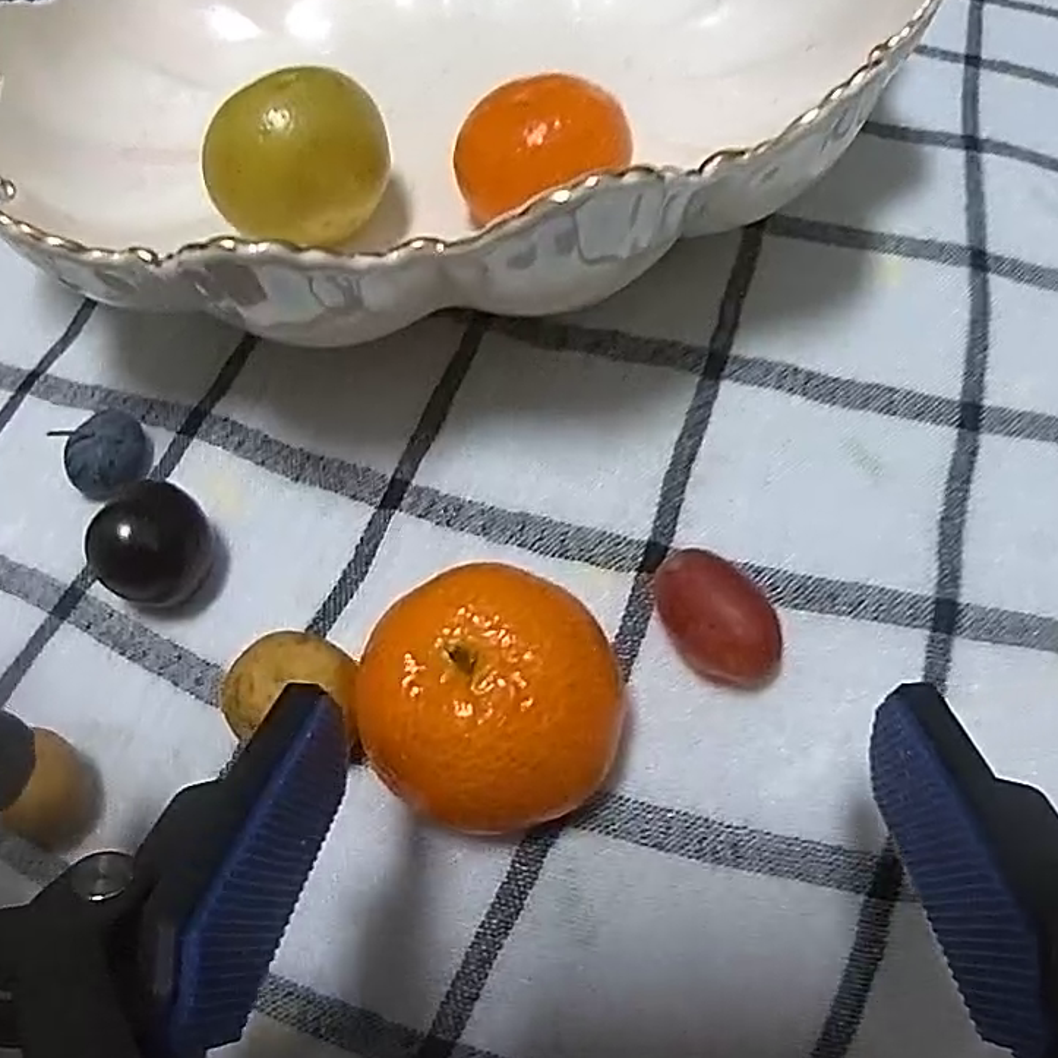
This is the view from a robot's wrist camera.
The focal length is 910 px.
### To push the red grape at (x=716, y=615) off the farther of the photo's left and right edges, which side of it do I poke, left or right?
right

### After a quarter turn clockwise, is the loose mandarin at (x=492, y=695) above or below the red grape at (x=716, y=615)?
above

